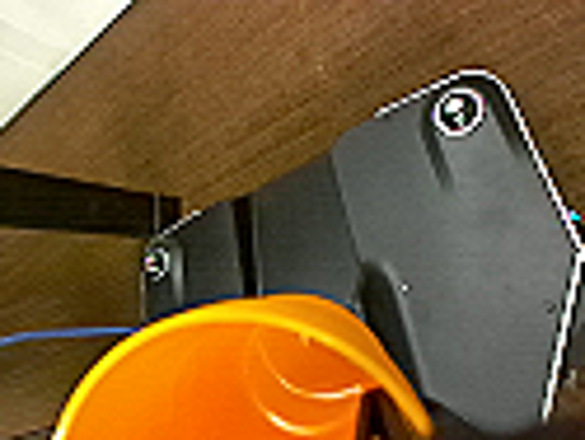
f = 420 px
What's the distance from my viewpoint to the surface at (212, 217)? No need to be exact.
~710 mm
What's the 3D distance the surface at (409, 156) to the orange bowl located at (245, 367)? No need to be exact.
~403 mm
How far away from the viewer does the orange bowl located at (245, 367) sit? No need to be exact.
~156 mm
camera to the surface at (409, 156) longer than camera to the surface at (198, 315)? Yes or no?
yes
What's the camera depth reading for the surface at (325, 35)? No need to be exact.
~843 mm
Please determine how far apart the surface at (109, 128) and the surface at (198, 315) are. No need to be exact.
~1148 mm
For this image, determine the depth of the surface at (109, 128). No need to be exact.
~1143 mm
